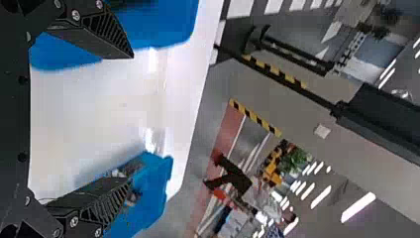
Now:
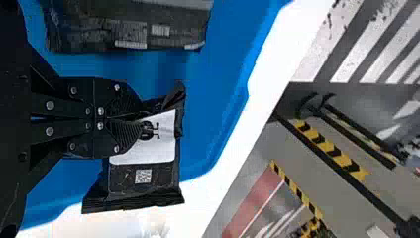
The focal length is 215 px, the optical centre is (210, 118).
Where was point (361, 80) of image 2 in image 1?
[290, 8]
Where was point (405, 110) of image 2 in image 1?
[329, 32]
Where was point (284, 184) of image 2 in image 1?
[246, 119]
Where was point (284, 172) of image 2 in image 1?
[243, 106]
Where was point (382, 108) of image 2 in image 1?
[312, 33]
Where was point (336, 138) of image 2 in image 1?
[280, 64]
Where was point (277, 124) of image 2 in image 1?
[229, 61]
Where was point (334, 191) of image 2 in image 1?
[286, 109]
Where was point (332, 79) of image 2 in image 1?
[266, 10]
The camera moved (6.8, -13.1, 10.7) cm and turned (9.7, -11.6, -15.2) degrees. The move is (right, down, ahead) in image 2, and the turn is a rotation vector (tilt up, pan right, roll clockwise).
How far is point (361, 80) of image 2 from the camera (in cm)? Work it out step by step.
Same point in image 1: (290, 8)
Lens distortion: small
Without the rotation = (290, 8) rotated by (-9.7, 11.6, 15.2) degrees = (361, 72)
Parallax in y = 72 - 80 = -8 px, too small to triangulate
Depth by eye ≈ 262.7 cm
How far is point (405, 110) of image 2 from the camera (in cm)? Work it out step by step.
Same point in image 1: (329, 32)
Lens distortion: small
Without the rotation = (329, 32) rotated by (-9.7, 11.6, 15.2) degrees = (403, 105)
Parallax in y = 105 - 110 = -5 px, too small to triangulate
Depth by eye ≈ 540.2 cm
